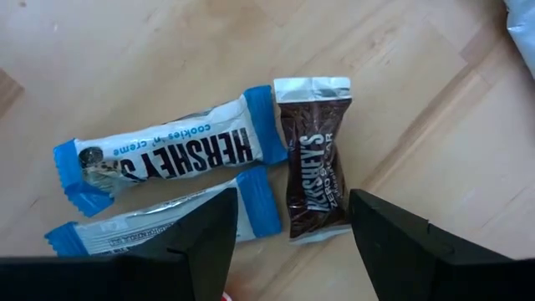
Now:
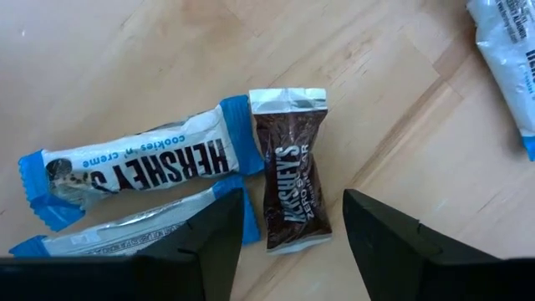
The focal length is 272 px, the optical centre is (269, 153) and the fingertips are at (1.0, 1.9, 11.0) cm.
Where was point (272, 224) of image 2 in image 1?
[296, 213]
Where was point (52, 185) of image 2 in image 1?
[84, 172]
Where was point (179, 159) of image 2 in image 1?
[204, 147]
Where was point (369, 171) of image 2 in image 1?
[391, 162]
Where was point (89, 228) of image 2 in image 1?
[118, 215]
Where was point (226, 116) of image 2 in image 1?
[250, 106]
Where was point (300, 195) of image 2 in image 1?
[323, 184]
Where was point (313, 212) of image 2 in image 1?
[336, 202]
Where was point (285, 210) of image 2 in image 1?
[308, 199]
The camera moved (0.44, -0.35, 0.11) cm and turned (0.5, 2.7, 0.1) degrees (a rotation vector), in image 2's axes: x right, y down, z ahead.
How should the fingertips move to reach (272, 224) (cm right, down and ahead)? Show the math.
In image 1: (296, 213)
Lens distortion: small
Without the rotation = (296, 213) rotated by (-0.5, -2.7, -0.1) degrees = (283, 215)
Disparity in x = 283 − 272 = 11 px
Pixels from centre = 283 − 269 = 14 px
Depth = (focal length × move right − pixels from centre × move ahead) / disparity = (272 × 0.44 − 14 × 0.11) / 11 = (119.68 − 1.54) / 11 = 118.14 / 11 = 10.7 cm
Right of the camera = (x − centre x) × depth / focal length = (272 − 269) × 10.7 / 272 = 0.1 cm
Down from the camera = (y − centre y) × depth / focal length = (224 − 153) × 10.7 / 272 = 2.8 cm
From the fingertips = (right, down, depth) − fingertips = (0.1, 2.8, 10.7) − (1.0, 1.9, 11.0) = (-0.9, 0.9, -0.3) cm
Between the fingers? yes
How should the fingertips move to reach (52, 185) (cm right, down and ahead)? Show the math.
In image 1: (84, 172)
Lens distortion: small
Without the rotation = (84, 172) rotated by (-0.5, -2.7, -0.1) degrees = (65, 175)
Disparity in x = 65 − 52 = 13 px
Pixels from centre = 65 − 269 = -204 px
Depth = (focal length × move right − pixels from centre × move ahead) / disparity = (272 × 0.44 − (-204) × 0.11) / 13 = (119.68 − (-22.44)) / 13 = 142.12 / 13 = 10.9 cm
Right of the camera ≈ -8.9 cm
Down from the camera ≈ 1.3 cm
From the fingertips = (right, down, depth) − fingertips = (-8.9, 1.3, 10.9) − (1.0, 1.9, 11.0) = (-9.9, -0.6, -0.1) cm
Between the fingers? no
